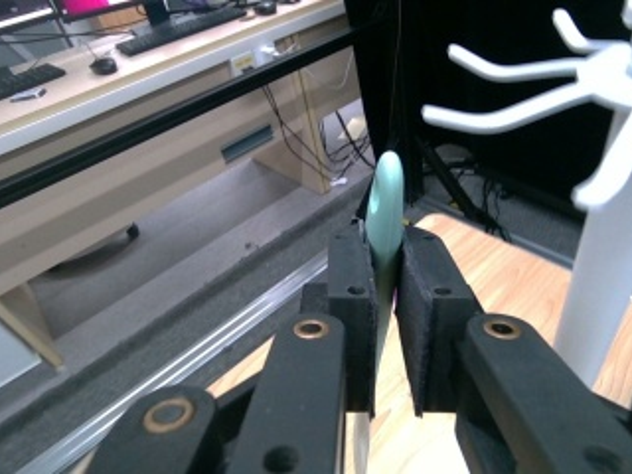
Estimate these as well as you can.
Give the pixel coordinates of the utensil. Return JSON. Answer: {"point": [386, 202]}
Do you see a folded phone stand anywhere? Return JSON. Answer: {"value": false}
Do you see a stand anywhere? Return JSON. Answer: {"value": true}
